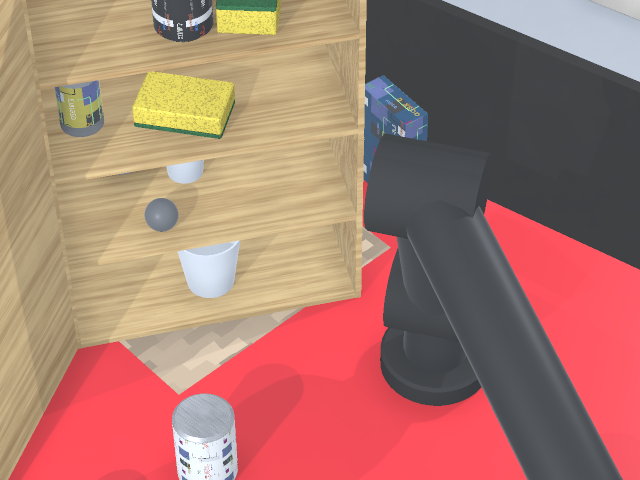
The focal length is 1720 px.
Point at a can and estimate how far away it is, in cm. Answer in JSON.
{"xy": [205, 438], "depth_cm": 201.3}
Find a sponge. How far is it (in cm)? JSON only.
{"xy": [184, 104], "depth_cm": 207.8}
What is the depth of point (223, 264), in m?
2.25
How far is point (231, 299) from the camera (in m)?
2.30
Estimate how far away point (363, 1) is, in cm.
195.3
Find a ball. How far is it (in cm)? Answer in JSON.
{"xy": [161, 214], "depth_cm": 215.1}
